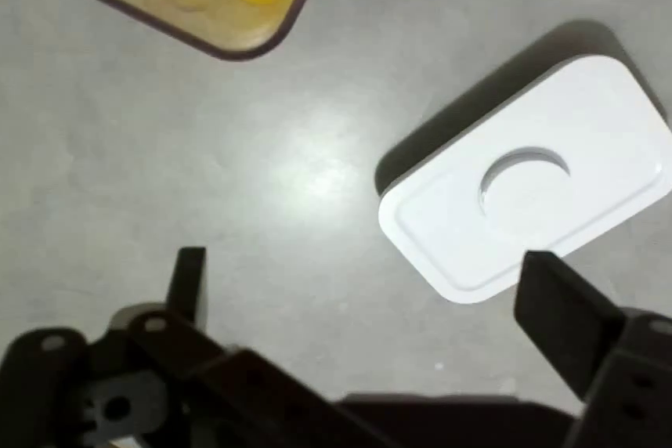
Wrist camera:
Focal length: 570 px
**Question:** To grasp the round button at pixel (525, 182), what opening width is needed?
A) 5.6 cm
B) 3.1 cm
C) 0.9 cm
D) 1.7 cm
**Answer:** A

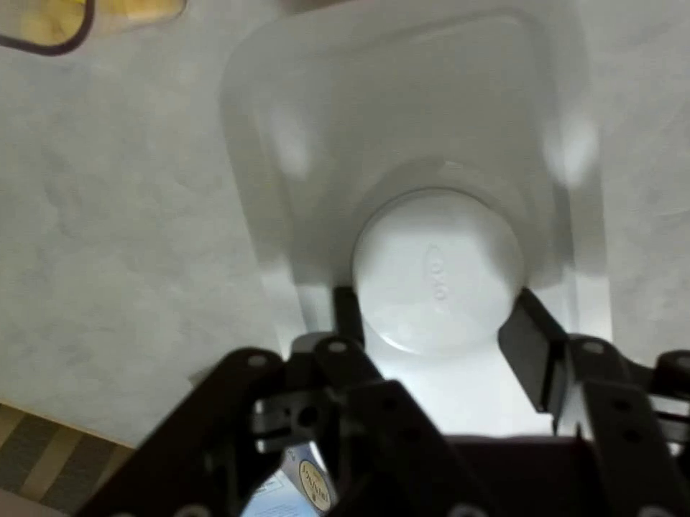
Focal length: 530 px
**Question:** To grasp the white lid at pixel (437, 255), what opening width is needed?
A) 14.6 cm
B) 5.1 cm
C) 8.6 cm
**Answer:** B

